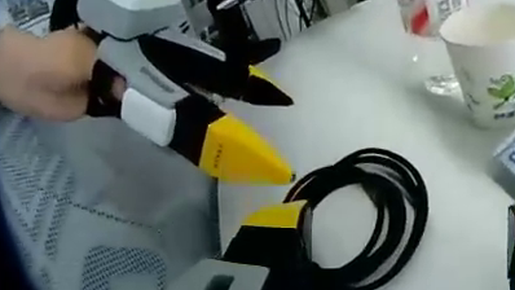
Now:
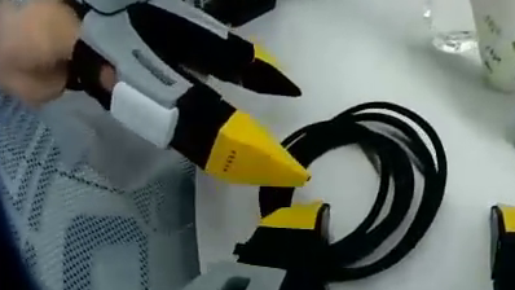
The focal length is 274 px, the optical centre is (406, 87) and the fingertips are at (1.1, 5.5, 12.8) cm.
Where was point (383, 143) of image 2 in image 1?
[380, 182]
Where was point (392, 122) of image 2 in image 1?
[388, 164]
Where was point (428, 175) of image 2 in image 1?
[418, 207]
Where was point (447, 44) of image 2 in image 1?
[436, 86]
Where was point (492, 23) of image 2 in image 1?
[467, 74]
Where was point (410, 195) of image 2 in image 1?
[403, 225]
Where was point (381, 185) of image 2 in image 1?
[378, 217]
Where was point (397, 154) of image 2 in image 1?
[392, 191]
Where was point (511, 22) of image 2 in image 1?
[483, 71]
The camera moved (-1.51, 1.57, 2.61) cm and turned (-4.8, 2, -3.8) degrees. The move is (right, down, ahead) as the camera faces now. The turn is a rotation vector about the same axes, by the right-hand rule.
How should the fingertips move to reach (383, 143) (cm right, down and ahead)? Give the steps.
In image 1: (380, 182)
Lens distortion: too large to triangulate
Depth ≈ 16.0 cm
Right of the camera = (x - centre x) * depth / focal length = (383 - 406) * 16.0 / 274 = -1.3 cm
Down from the camera = (y - centre y) * depth / focal length = (143 - 87) * 16.0 / 274 = 3.3 cm
From the fingertips = (right, down, depth) - fingertips = (-1.3, 3.3, 16.0) - (1.1, 5.5, 12.8) = (-2.4, -2.2, 3.2) cm
Between the fingers? no
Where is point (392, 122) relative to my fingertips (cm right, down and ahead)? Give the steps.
In image 1: (388, 164)
Lens distortion: too large to triangulate
Depth ≈ 16.8 cm
Right of the camera = (x - centre x) * depth / focal length = (392 - 406) * 16.8 / 274 = -0.9 cm
Down from the camera = (y - centre y) * depth / focal length = (122 - 87) * 16.8 / 274 = 2.1 cm
From the fingertips = (right, down, depth) - fingertips = (-0.9, 2.1, 16.8) - (1.1, 5.5, 12.8) = (-2.0, -3.4, 4.0) cm
Between the fingers? no
